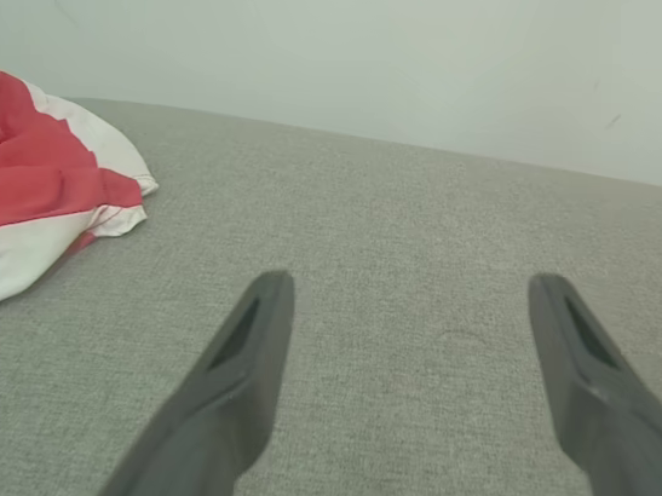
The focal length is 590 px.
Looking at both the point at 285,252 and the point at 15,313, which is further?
the point at 285,252

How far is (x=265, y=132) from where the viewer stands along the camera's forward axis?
1.522ft

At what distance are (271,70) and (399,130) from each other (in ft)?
0.494

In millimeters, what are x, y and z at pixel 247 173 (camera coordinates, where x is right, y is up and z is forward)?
(-49, 47, 381)

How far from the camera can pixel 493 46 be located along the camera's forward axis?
605mm

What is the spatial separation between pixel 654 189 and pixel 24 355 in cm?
42.8

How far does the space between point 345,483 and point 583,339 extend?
0.449ft

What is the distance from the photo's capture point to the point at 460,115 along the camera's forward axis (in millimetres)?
644

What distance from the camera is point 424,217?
0.351 m

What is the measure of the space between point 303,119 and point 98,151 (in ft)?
1.074

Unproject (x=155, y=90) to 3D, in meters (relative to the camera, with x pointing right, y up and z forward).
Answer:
(-0.185, 0.170, 0.667)

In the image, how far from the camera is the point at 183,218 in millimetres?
329

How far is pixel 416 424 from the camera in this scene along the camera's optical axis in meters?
0.221

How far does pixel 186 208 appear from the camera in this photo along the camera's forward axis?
33.6 cm

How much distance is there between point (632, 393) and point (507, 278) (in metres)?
0.233

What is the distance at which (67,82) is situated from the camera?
2.210 ft

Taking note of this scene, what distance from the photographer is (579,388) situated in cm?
7.7

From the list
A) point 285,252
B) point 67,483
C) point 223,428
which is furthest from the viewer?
point 285,252

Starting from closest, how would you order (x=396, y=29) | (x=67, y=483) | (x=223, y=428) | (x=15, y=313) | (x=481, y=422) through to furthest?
1. (x=223, y=428)
2. (x=67, y=483)
3. (x=481, y=422)
4. (x=15, y=313)
5. (x=396, y=29)

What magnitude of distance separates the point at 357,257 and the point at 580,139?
445 mm

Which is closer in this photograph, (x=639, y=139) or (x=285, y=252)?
(x=285, y=252)

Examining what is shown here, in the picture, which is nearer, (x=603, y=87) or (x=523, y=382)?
(x=523, y=382)

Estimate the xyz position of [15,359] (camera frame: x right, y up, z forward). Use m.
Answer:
(-0.120, -0.043, 0.238)
